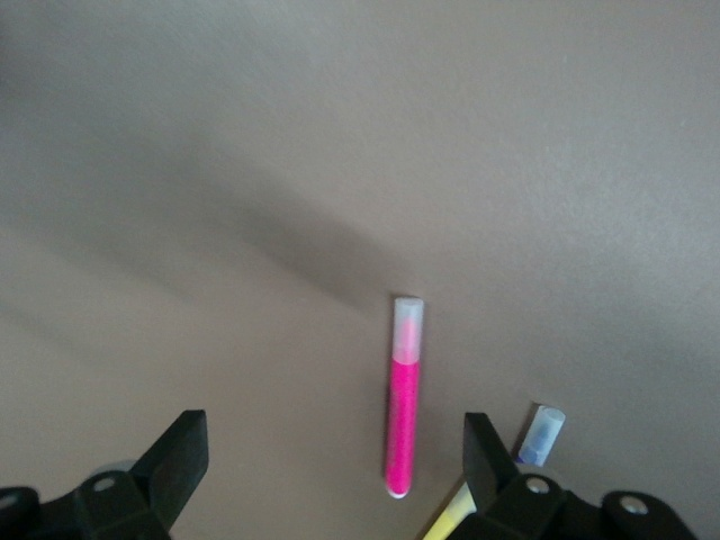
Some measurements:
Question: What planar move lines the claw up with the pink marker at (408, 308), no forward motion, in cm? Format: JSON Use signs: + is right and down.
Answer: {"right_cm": 3.5, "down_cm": -3.7}

